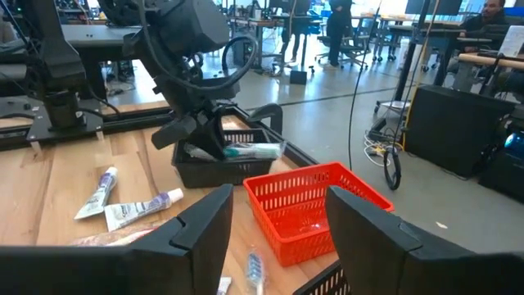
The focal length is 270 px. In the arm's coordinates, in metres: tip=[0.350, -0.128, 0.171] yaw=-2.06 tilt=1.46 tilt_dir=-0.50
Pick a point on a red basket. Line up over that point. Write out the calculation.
Red basket: at (307, 204)
Going straight down, the gripper lands: below the picture
Gap right in the picture ≈ 0.066 m
Gap up in the picture ≈ 0.215 m
Picture right, in the arm's axes = (cos(yaw), sin(yaw)) = (cos(-2.06), sin(-2.06)) = (-0.470, -0.883)
Picture up, in the arm's axes = (-sin(yaw), cos(yaw)) = (0.883, -0.470)
Move = gap right × picture right + gap up × picture up = 0.066 × (-0.470, -0.883) + 0.215 × (0.883, -0.470) = (0.159, -0.159) m
Target = tip + move = (0.350, -0.128) + (0.159, -0.159) = (0.509, -0.287) m
Distance to move = √(0.159² + (-0.159)²) = 0.225 m
Lined up before the move (within 0.02 m)? 0.225 ≥ 0.02, so no
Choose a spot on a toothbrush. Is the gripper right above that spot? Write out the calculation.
Toothbrush: at (255, 151)
Going straight down, the gripper lands: below the picture
Gap right in the picture ≈ -0.013 m
Gap up in the picture ≈ 0.264 m
Picture right, in the arm's axes = (cos(yaw), sin(yaw)) = (cos(-2.06), sin(-2.06)) = (-0.470, -0.883)
Picture up, in the arm's axes = (-sin(yaw), cos(yaw)) = (0.883, -0.470)
Move = gap right × picture right + gap up × picture up = -0.013 × (-0.470, -0.883) + 0.264 × (0.883, -0.470) = (0.239, -0.113) m
Target = tip + move = (0.350, -0.128) + (0.239, -0.113) = (0.589, -0.241) m
Distance to move = √(0.239² + (-0.113)²) = 0.264 m
Lined up (within 0.02 m)? 0.264 ≥ 0.02, so no
